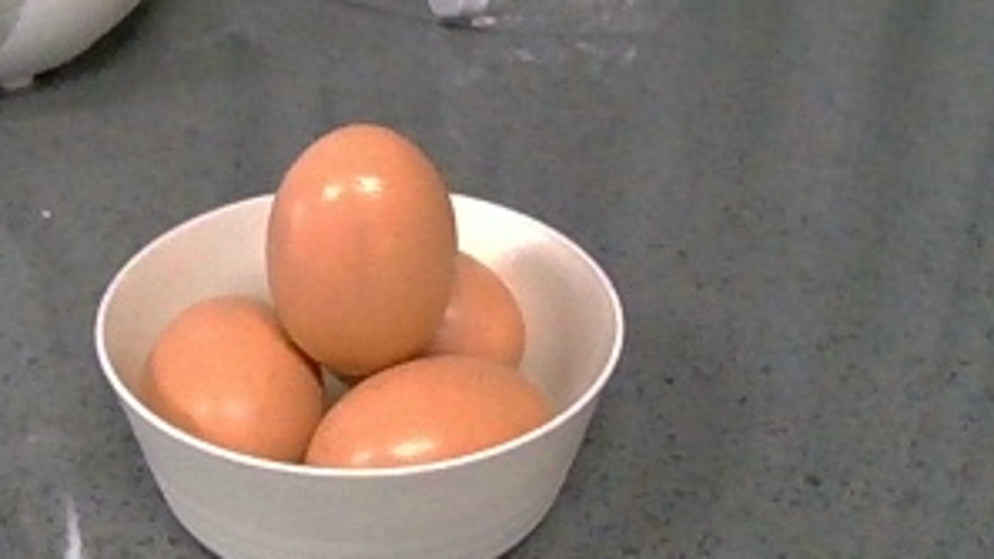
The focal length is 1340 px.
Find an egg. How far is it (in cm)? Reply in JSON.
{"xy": [363, 219], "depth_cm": 28.3}
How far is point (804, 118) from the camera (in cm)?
51.3
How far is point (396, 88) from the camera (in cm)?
53.7
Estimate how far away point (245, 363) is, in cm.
29.7
